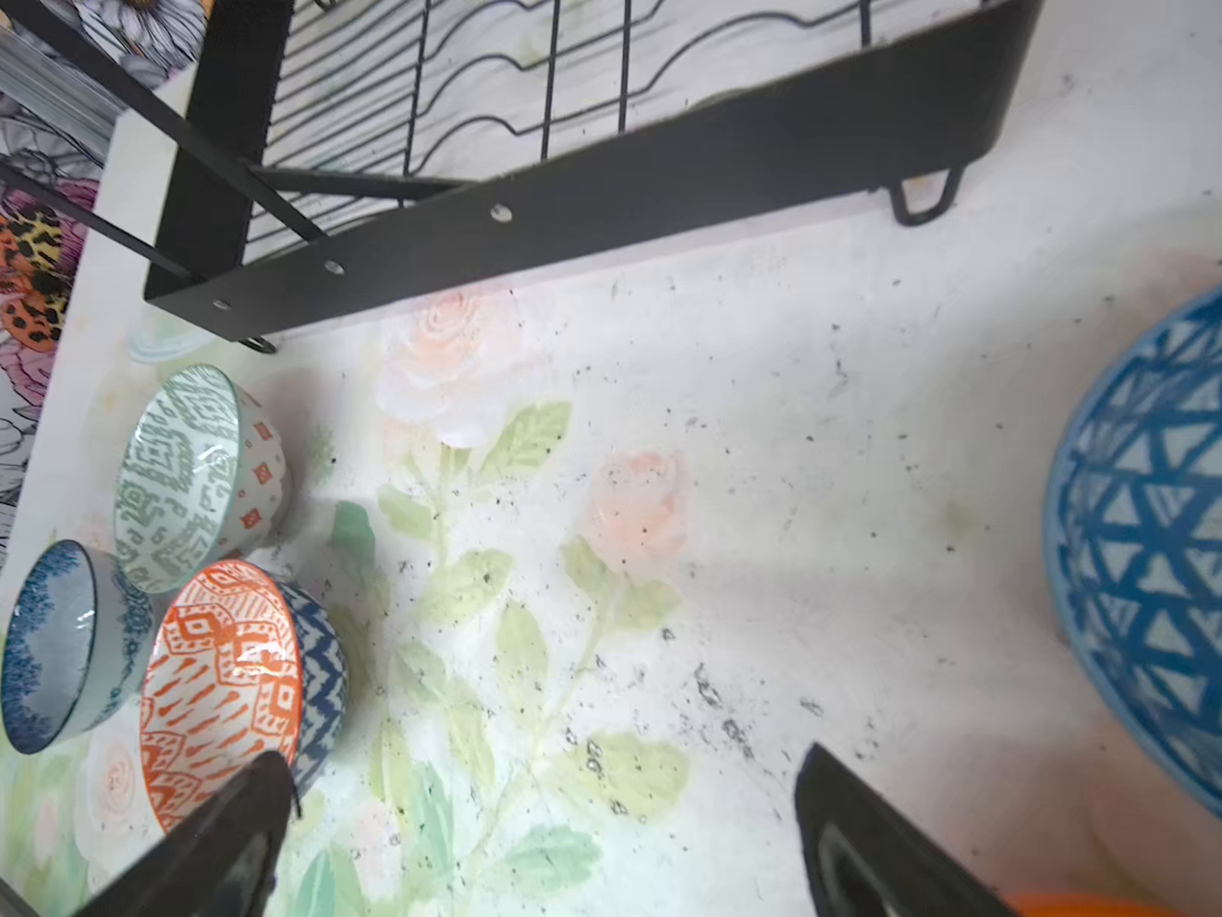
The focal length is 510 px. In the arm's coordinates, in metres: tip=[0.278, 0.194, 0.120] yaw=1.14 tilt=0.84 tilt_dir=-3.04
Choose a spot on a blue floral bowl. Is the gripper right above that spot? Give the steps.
Blue floral bowl: pixel (74, 625)
Spot straight below the gripper: (682, 696)
Gap right in the image ≈ -0.414 m
Gap up in the image ≈ 0.024 m
Image right, in the arm's axes = (cos(yaw), sin(yaw)) = (cos(1.14), sin(1.14)) = (0.418, 0.909)
Image up, in the arm's axes = (-sin(yaw), cos(yaw)) = (-0.909, 0.418)
Move = gap right × image right + gap up × image up = -0.414 × (0.418, 0.909) + 0.024 × (-0.909, 0.418) = (-0.195, -0.366) m
Target = tip + move = (0.278, 0.194) + (-0.195, -0.366) = (0.083, -0.172) m
Distance to move = √((-0.195)² + (-0.366)²) = 0.415 m
Lined up (within 0.02 m)? 0.415 ≥ 0.02, so no
